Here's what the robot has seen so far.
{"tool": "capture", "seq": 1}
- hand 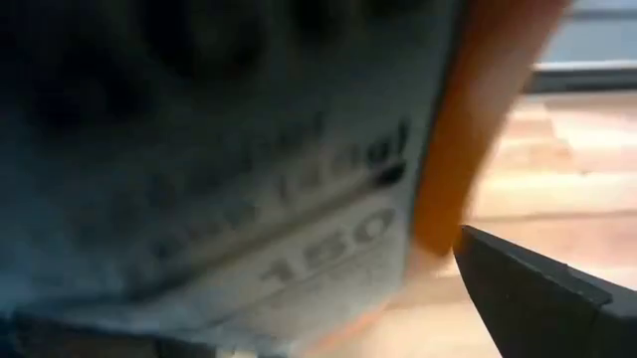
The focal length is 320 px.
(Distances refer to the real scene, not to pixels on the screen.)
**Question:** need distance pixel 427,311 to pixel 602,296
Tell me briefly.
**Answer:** Between pixel 427,311 and pixel 602,296, the distance is 217 mm.

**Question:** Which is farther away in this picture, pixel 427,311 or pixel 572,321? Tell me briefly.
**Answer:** For pixel 427,311 versus pixel 572,321, the deeper object is pixel 427,311.

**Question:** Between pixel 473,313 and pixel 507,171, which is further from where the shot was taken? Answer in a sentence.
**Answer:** As for pixel 507,171 and pixel 473,313, the farther away is pixel 507,171.

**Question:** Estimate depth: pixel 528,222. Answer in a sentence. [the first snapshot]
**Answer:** The distance from the camera to pixel 528,222 comes out to 283 mm.

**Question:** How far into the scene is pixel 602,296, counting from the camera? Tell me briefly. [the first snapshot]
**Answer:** In camera coordinates, pixel 602,296 has a depth of 60 mm.

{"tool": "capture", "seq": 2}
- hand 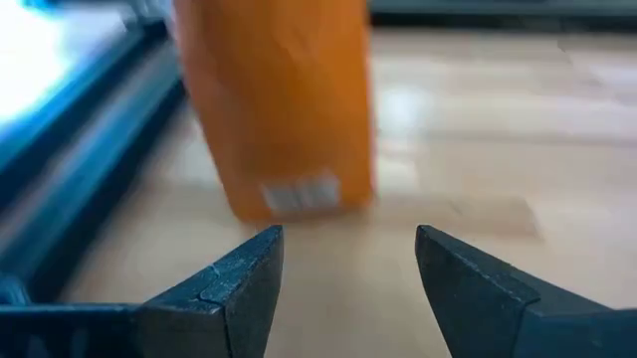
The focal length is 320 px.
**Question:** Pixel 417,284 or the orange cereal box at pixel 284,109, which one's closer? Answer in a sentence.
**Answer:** Looking at the orange cereal box at pixel 284,109 and pixel 417,284, what sits nearer the lens is the orange cereal box at pixel 284,109.

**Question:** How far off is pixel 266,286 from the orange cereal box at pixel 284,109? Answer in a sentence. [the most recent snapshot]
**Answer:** From the orange cereal box at pixel 284,109 to pixel 266,286 it is 56 mm.

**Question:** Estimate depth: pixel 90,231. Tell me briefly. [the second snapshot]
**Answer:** Pixel 90,231 is at a depth of 147 mm.

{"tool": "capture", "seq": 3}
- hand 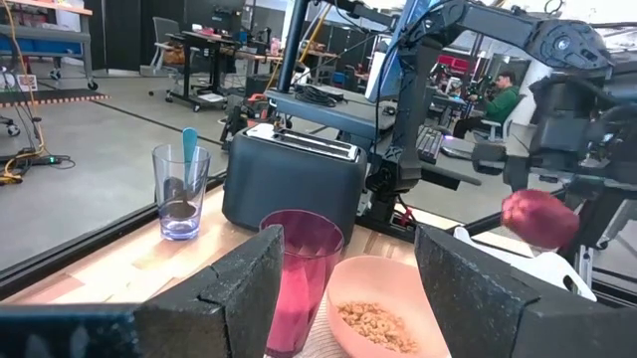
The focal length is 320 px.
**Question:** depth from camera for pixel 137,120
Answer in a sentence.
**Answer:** The estimated depth of pixel 137,120 from the camera is 3459 mm.

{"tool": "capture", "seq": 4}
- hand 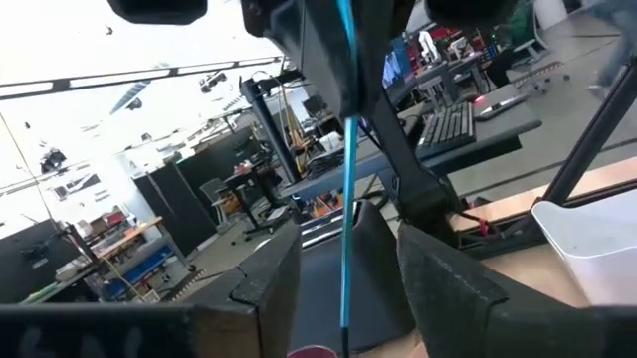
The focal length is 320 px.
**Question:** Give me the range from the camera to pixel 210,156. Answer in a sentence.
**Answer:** Seen from the camera, pixel 210,156 lies at a depth of 4888 mm.

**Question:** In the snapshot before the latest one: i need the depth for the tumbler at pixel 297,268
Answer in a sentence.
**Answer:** The tumbler at pixel 297,268 lies at roughly 311 mm from the camera.

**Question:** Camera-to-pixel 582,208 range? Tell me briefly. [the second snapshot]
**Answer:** The picture puts pixel 582,208 at a depth of 157 mm.

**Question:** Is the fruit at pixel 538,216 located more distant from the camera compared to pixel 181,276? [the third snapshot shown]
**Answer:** nope

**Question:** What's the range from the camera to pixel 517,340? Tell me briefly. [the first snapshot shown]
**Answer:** The picture puts pixel 517,340 at a depth of 77 mm.

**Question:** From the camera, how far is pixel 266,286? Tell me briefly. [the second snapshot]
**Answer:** Pixel 266,286 lies at roughly 85 mm from the camera.

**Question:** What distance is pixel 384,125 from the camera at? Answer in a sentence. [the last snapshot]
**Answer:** From where the picture was taken, pixel 384,125 is about 475 mm away.

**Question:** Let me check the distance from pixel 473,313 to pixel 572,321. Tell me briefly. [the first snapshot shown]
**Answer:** The distance from pixel 473,313 to pixel 572,321 is 223 mm.

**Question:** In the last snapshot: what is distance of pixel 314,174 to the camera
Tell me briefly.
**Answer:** Measured from the camera, pixel 314,174 is 1082 mm away.

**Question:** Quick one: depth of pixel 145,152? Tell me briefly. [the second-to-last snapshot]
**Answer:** From the lens, pixel 145,152 is about 2789 mm away.

